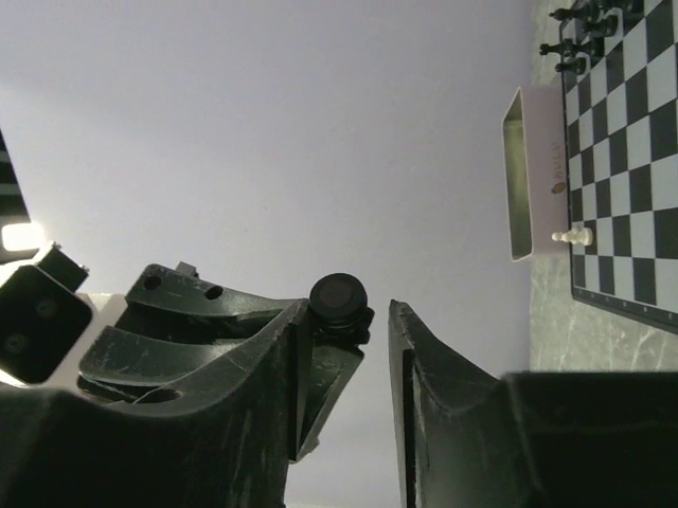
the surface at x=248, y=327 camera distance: 18.8 cm
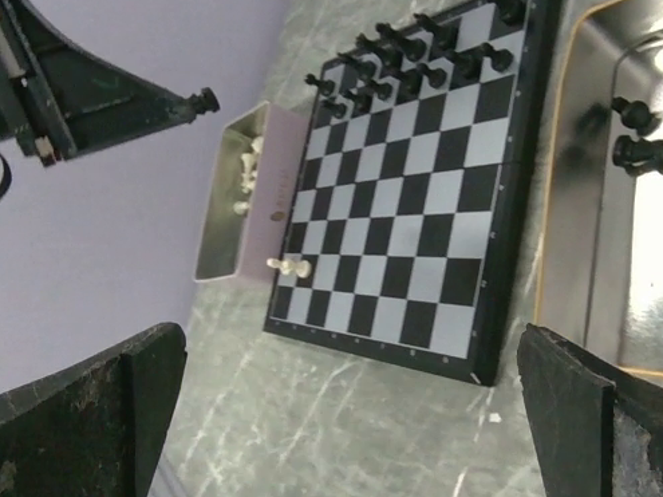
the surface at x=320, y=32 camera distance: 67.4 cm
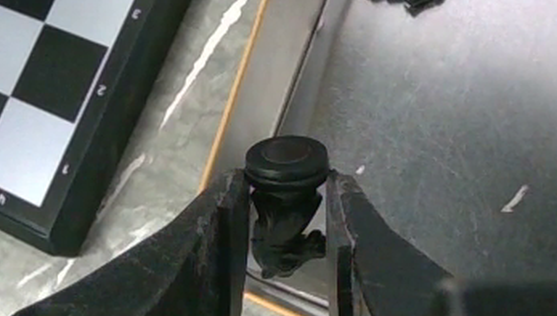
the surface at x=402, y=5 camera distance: 25.0 cm
